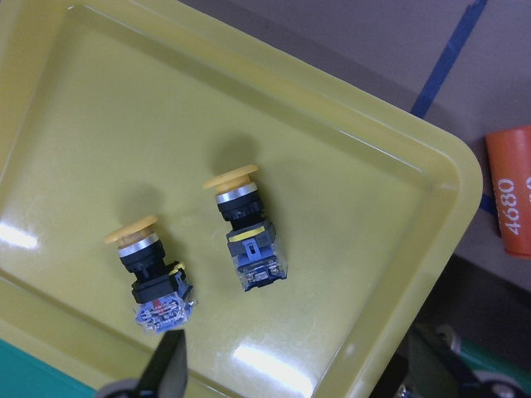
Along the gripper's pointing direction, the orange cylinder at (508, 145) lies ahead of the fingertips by 0.08 m.
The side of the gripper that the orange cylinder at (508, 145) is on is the right.
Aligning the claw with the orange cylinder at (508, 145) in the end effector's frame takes 0.13 m to the right and 0.08 m up.
